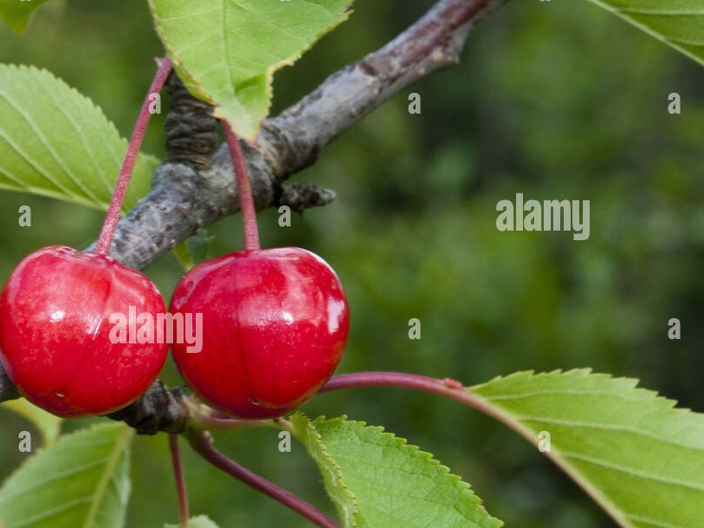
Query: gripper aperture needed for the red cherry at pixel x=261, y=329? Measure in cm. Leave out the unit.
Result: 2.0
Query: how far away is the red cherry at pixel x=261, y=329 from the camera in this shot
Measure in cm. Leave out the unit.
Result: 17.2
